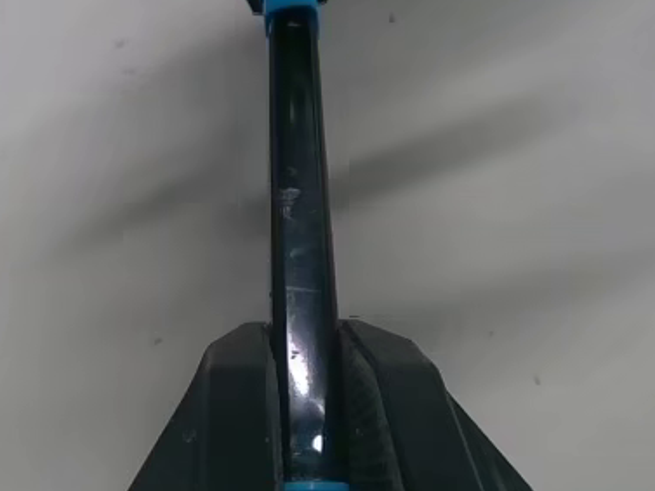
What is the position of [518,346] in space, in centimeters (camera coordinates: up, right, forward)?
(-2.1, 3.8, 14.3)

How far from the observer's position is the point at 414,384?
78mm

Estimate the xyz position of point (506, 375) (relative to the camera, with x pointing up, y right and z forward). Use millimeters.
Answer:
(-26, 35, 141)

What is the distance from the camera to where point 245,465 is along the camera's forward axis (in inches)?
2.56

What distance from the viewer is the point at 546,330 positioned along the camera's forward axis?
0.14 metres

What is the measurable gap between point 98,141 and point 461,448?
0.638ft

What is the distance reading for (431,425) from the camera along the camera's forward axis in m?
0.07

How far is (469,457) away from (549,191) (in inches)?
3.90

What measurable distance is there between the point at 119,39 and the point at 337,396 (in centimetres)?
20.8

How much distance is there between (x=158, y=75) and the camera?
234mm

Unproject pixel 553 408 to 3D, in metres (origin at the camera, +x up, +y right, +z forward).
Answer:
(-0.031, 0.043, 0.135)

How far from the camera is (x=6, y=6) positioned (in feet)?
1.03

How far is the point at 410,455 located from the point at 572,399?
0.251ft

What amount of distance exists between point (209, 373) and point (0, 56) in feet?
0.88

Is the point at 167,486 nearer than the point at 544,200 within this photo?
Yes

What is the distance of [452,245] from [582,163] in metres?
0.03

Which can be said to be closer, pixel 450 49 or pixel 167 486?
pixel 167 486

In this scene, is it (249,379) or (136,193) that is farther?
(136,193)

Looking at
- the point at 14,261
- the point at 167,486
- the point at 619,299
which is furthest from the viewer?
the point at 14,261

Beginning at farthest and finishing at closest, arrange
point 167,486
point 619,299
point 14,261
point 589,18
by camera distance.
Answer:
point 14,261 > point 589,18 > point 619,299 > point 167,486

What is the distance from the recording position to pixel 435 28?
0.630 feet

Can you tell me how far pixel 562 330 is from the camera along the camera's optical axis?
141mm

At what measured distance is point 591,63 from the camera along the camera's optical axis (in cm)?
16.9
